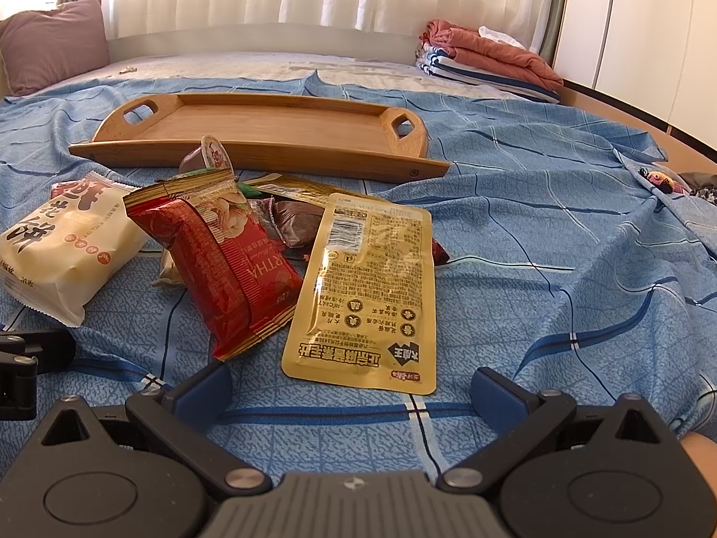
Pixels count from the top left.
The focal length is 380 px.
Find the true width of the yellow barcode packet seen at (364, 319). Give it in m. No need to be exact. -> 0.06
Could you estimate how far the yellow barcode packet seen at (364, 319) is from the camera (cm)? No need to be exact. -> 16
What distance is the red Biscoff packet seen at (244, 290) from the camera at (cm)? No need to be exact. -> 15
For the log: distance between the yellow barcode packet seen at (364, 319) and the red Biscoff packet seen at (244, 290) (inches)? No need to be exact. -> 2
